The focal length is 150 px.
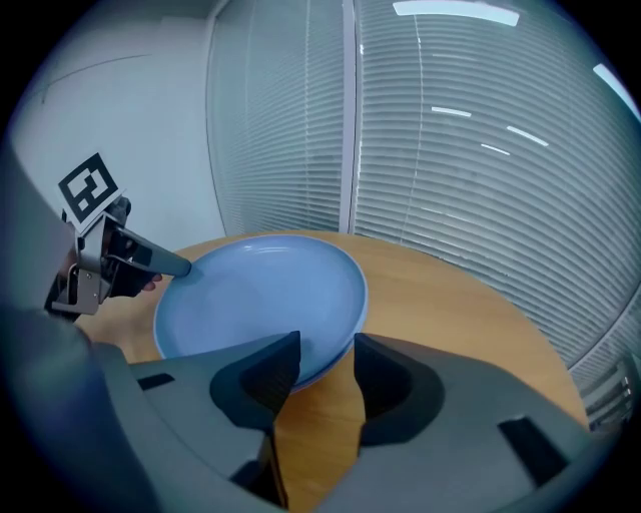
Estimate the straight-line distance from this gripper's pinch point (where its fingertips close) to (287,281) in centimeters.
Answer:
9.0

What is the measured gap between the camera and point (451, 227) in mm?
316

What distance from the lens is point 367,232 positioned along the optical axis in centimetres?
47.0

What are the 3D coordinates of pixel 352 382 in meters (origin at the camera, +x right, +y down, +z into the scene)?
(0.030, 0.124, 0.123)

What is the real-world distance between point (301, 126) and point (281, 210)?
1.160 feet

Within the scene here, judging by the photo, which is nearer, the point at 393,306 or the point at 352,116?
the point at 393,306

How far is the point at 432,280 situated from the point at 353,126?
41.9 centimetres

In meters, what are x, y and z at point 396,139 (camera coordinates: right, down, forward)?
(0.190, -0.299, 0.307)

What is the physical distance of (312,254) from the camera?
208mm

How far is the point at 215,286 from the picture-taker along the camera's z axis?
0.186m

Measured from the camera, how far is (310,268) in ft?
0.637

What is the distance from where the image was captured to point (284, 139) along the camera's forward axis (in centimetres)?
48.8

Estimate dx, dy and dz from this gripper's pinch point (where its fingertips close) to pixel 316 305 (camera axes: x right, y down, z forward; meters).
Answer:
(0.002, -0.002, 0.048)

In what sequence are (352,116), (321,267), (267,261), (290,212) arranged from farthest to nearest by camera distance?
1. (290,212)
2. (352,116)
3. (267,261)
4. (321,267)

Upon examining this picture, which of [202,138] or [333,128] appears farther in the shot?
[202,138]

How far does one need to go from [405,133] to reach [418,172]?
10.5cm

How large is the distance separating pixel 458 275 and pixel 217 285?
18.18 inches

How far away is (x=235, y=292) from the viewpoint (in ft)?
0.594

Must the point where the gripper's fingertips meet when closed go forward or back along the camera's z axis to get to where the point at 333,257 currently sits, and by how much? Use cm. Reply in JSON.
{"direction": "forward", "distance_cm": 8.6}

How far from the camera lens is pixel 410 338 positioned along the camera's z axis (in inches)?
6.37

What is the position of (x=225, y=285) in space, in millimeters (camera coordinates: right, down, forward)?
(-133, 40, 189)

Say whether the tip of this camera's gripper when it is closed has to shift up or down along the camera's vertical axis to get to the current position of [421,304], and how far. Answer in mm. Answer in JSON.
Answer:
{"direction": "down", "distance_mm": 23}

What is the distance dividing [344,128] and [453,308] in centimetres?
48.0

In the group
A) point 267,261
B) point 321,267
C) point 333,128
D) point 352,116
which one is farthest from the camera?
point 333,128

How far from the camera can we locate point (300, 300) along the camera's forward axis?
161 mm

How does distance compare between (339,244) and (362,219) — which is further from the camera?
(362,219)

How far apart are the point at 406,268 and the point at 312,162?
438mm
